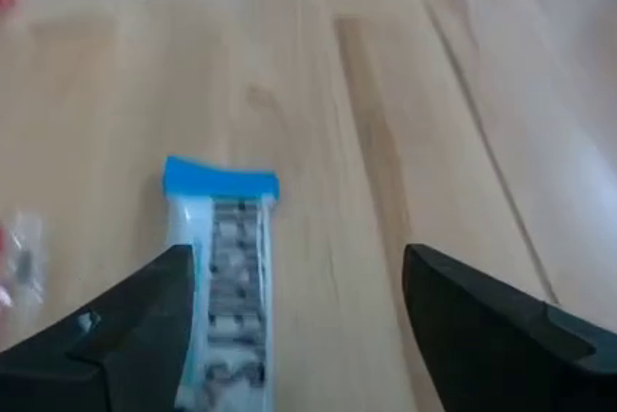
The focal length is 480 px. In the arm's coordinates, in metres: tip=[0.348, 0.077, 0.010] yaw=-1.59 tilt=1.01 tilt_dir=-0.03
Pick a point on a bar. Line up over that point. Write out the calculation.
Bar: at (226, 280)
Going straight down, the gripper lands at: (302, 308)
Error right in the image ≈ -0.020 m
Error up in the image ≈ 0.004 m
Image right, in the arm's axes = (cos(yaw), sin(yaw)) = (cos(-1.59), sin(-1.59)) = (-0.019, -1.000)
Image up, in the arm's axes = (-sin(yaw), cos(yaw)) = (1.000, -0.019)
Move = error right × image right + error up × image up = -0.020 × (-0.019, -1.000) + 0.004 × (1.000, -0.019) = (0.004, 0.020) m
Target = tip + move = (0.348, 0.077) + (0.004, 0.020) = (0.352, 0.097) m
Distance to move = √(0.004² + 0.020²) = 0.02040 m
Lined up before the move (within 0.02 m)? 0.02040 ≥ 0.02, so no
